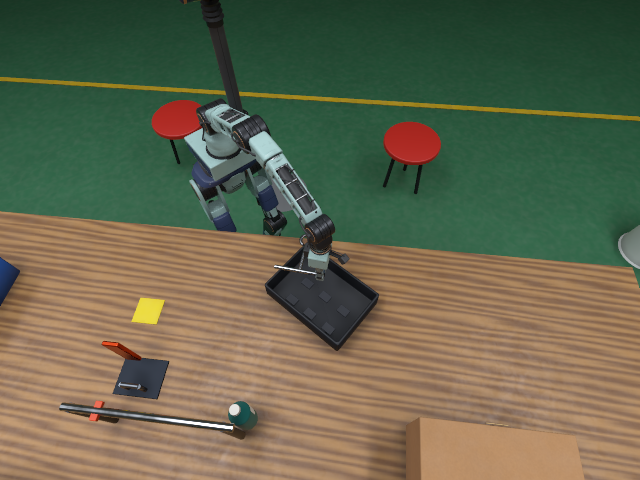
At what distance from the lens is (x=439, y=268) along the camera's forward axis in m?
1.551

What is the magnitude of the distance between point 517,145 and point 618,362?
205.2 cm

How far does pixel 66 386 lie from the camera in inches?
52.46

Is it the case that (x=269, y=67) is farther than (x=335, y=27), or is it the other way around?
(x=335, y=27)

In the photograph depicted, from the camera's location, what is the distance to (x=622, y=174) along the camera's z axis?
2799mm

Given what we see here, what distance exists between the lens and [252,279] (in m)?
1.537

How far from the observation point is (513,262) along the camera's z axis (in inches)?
61.42

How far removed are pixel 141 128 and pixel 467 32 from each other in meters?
3.196

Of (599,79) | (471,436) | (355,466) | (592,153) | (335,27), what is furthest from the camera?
(335,27)

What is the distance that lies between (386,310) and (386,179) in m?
1.410

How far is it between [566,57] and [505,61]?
57.6 cm

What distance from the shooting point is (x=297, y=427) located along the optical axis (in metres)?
1.255

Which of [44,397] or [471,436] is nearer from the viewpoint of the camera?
[471,436]

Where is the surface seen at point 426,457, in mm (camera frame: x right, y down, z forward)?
(283, 578, 1014)

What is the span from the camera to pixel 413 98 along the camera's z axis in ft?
10.729

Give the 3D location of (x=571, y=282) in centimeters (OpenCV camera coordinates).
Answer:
(99.5, 16.8, 151.0)

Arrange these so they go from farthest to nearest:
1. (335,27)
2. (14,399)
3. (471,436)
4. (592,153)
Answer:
(335,27), (592,153), (14,399), (471,436)

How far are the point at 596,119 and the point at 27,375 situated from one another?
399.7 cm

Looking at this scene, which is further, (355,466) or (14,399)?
(14,399)

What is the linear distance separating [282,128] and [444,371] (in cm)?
235.0

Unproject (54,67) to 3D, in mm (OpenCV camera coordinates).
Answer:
(-2483, -1613, 3571)

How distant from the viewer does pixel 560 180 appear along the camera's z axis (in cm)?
277.8

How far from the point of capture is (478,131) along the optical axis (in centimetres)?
305.2
